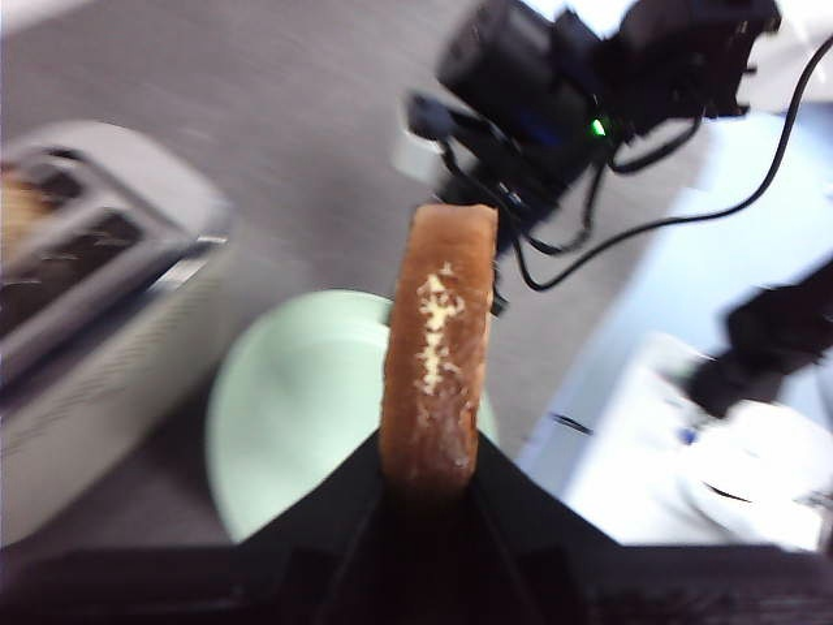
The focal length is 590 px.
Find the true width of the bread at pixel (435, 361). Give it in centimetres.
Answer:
Close to 1.5cm.
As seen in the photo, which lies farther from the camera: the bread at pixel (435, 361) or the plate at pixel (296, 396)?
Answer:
My answer is the plate.
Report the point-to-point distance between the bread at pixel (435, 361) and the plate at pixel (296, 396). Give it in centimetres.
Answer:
They're about 38.5cm apart.
